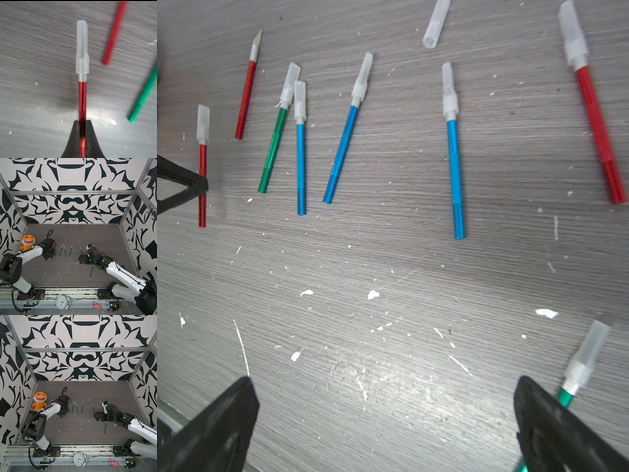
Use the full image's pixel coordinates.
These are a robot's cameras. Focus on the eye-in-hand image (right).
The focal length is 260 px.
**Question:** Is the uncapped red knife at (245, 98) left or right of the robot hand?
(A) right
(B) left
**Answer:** B

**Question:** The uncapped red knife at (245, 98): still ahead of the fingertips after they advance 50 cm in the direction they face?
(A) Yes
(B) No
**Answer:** B

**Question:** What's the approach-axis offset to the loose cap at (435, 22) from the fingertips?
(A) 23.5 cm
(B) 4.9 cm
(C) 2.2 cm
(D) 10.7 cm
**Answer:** A

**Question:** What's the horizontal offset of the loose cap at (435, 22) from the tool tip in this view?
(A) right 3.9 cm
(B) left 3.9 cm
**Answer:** A

